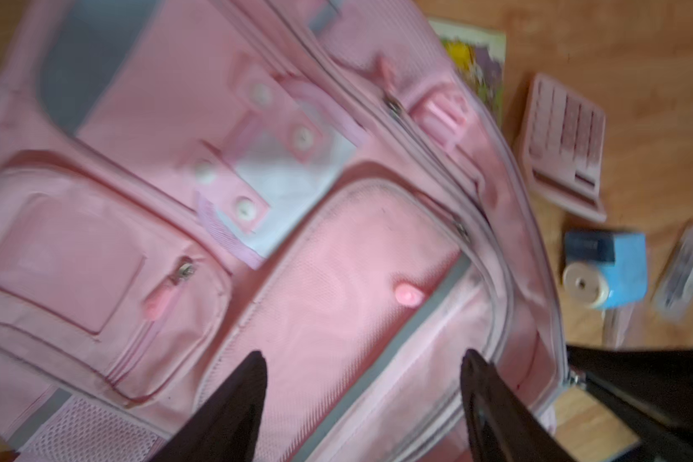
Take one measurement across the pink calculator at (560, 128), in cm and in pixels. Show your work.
Actual size ≈ 14.9 cm
Opposite edges: (560, 83), (561, 206)
Size in pixels = sqrt((561 - 560)^2 + (206 - 83)^2) = 123 px
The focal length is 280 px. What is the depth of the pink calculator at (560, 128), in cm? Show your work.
Distance from the camera = focal length * actual size / size in pixels = 280 * 14.9 / 123 = 33.9 cm
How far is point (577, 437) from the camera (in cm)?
37.1
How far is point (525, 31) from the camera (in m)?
0.351
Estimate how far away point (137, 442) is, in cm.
20.4
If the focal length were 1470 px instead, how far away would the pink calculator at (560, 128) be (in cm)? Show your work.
Distance from the camera = focal length * actual size / size in pixels = 1470 * 14.9 / 123 = 178.1 cm
